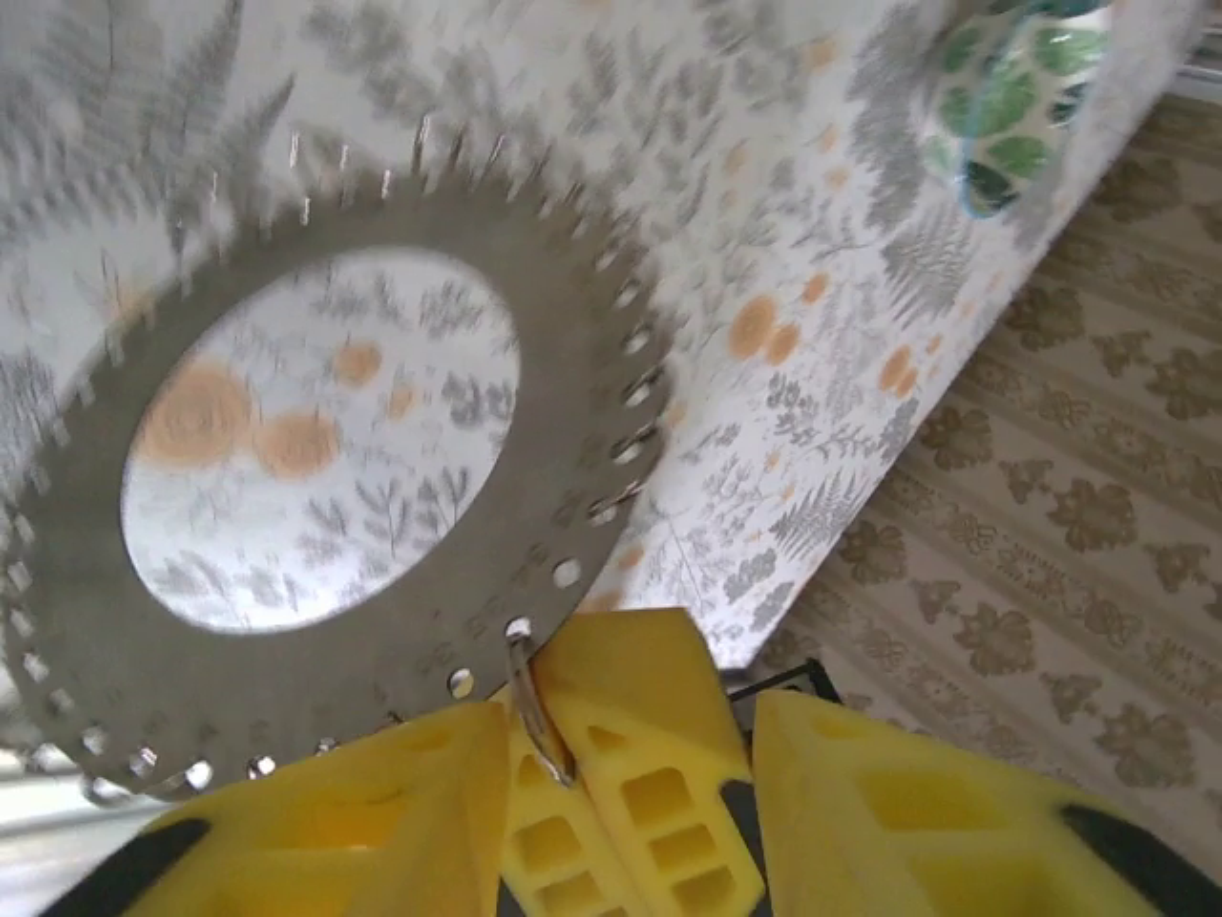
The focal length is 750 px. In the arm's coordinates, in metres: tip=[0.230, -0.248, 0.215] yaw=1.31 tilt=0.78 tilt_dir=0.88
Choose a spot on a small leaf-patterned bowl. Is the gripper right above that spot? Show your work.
Small leaf-patterned bowl: pixel (1003, 42)
Where the gripper would land: (141, 231)
Error right in the picture ≈ 0.360 m
Error up in the picture ≈ -0.005 m (measured in the arm's xy plane; from this camera angle, the point appears above the landing spot)
Picture right, in the arm's axes = (cos(yaw), sin(yaw)) = (cos(1.31), sin(1.31)) = (0.258, 0.966)
Picture up, in the arm's axes = (-sin(yaw), cos(yaw)) = (-0.966, 0.258)
Move = error right × picture right + error up × picture up = 0.360 × (0.258, 0.966) + (-0.005) × (-0.966, 0.258) = (0.098, 0.346) m
New position = tip + move = (0.230, -0.248) + (0.098, 0.346) = (0.328, 0.098) m
Distance to move = √(0.098² + 0.346²) = 0.360 m
Lined up (within 0.02 m)? 0.360 ≥ 0.02, so no
